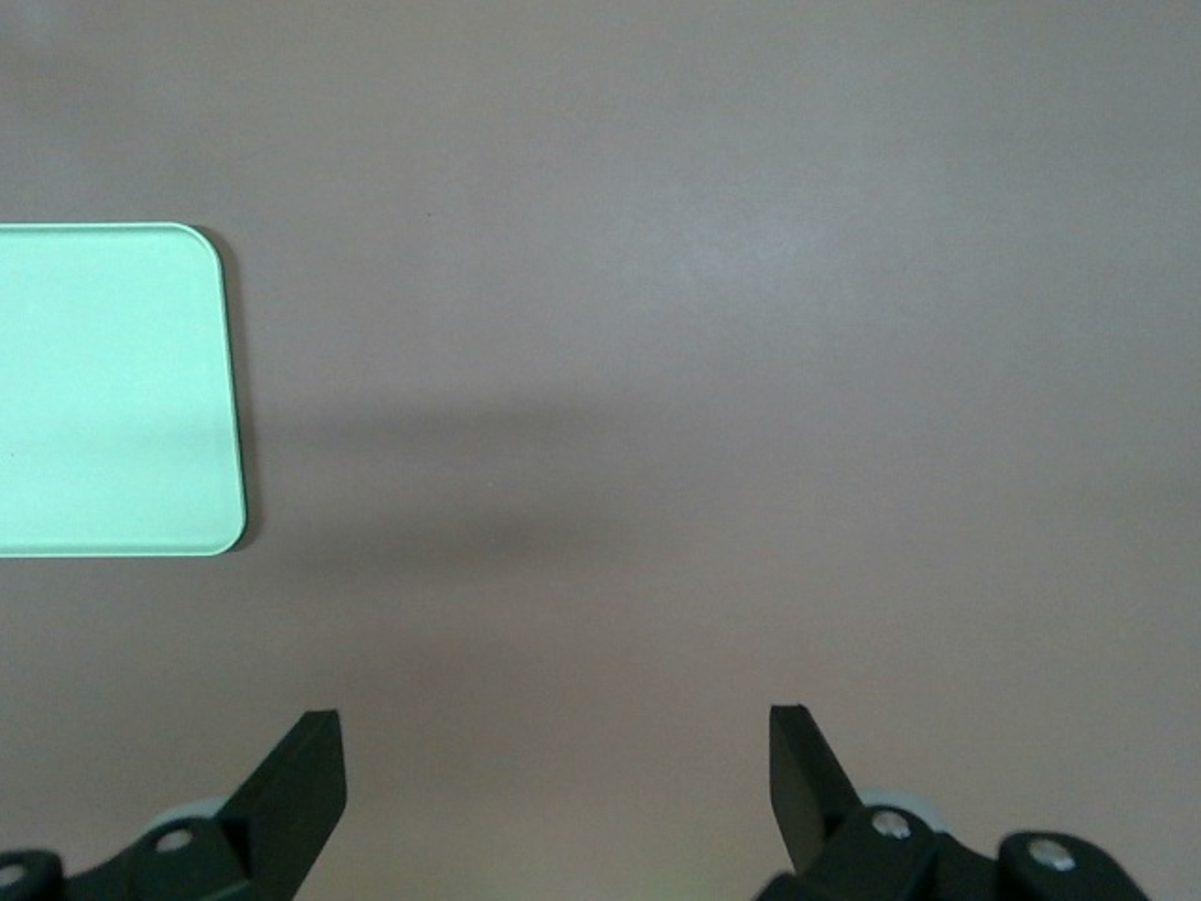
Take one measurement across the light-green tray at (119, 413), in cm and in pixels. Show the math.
True size ≈ 26.7 cm
Opposite edges: (119, 226), (123, 554)
Size in the image = √((123 - 119)² + (554 - 226)²) = 328 px
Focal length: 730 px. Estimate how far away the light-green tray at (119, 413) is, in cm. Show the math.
Depth = focal length · true size / size in the image = 730 · 26.7 / 328 = 59.4 cm
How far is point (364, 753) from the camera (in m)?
0.64
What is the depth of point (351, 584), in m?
0.61
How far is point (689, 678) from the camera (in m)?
0.62
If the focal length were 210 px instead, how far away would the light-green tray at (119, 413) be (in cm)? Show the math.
Depth = focal length · true size / size in the image = 210 · 26.7 / 328 = 17.1 cm
